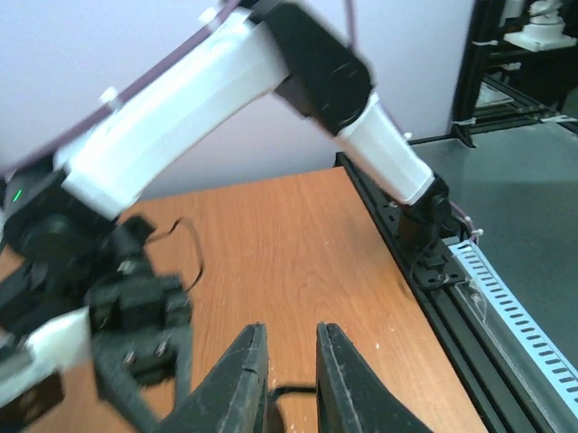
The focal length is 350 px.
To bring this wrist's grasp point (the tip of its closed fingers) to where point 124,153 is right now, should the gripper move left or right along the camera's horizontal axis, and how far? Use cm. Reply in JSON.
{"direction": "left", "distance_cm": 11.7}

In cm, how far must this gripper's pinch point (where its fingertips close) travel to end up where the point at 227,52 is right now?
21.8

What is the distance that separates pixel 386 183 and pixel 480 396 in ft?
0.890

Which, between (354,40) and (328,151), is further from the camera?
(328,151)

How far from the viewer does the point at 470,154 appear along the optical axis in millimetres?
781

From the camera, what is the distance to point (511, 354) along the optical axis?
43.7 centimetres

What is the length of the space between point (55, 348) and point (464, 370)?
432 mm

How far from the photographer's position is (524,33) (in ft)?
4.041

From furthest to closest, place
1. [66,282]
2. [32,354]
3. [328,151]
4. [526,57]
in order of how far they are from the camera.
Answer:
[526,57] → [328,151] → [66,282] → [32,354]

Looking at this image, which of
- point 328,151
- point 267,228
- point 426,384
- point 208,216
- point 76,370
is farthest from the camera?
point 328,151

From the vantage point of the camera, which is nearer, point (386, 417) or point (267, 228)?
point (386, 417)

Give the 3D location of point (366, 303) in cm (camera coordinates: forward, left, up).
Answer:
(51.7, -11.7, -12.6)

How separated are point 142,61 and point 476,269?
2.208 ft

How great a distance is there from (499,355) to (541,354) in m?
0.049

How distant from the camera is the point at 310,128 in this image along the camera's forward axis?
30.68 inches

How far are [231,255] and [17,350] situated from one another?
403 mm

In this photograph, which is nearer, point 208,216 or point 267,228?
point 267,228

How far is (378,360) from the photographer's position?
45.0cm

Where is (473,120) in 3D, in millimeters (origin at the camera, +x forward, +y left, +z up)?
(813, -435, 225)

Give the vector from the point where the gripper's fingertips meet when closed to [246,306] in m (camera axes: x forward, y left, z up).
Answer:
(0.435, 0.061, -0.098)

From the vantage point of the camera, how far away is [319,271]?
1.873 feet

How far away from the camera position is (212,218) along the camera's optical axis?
692 mm

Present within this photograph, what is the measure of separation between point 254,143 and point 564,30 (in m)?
1.206

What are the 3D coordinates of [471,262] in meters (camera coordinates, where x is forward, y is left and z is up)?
(0.551, -0.292, -0.071)

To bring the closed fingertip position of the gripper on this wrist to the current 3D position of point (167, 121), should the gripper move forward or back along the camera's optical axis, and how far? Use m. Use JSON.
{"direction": "forward", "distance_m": 0.160}

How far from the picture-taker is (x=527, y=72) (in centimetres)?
123.1

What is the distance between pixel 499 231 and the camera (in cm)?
59.7
